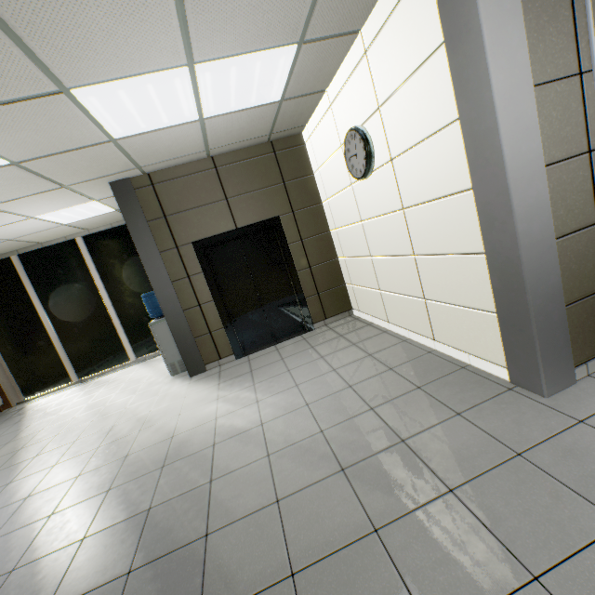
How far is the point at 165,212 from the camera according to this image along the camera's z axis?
15.4ft

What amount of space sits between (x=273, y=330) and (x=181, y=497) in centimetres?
325

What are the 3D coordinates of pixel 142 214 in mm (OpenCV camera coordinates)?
(-2388, -1284, 4590)

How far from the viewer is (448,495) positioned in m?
1.72

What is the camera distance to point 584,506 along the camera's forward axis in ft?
4.81

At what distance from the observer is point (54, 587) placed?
196 centimetres

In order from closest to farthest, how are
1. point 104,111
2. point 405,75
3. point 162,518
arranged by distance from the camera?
1. point 162,518
2. point 405,75
3. point 104,111

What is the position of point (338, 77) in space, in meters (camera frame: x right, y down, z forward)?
(0.47, -2.51, 3.39)

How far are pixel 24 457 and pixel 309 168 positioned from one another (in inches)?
234

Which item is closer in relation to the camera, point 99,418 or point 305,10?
point 305,10

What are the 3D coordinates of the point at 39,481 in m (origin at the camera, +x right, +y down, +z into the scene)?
(-2.87, 2.05, 3.31)

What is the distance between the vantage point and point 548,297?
209cm

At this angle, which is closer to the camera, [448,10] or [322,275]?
[448,10]

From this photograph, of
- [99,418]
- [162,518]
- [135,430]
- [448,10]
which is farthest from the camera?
[99,418]

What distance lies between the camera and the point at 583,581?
1212 millimetres

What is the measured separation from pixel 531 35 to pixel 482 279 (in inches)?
62.4

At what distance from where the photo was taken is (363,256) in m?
4.39

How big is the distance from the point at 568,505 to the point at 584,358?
128 centimetres

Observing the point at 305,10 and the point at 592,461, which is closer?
the point at 592,461

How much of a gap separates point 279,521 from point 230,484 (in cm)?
61

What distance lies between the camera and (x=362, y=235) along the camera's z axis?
4.20 metres

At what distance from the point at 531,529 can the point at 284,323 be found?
4.29 metres

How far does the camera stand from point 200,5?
6.44ft
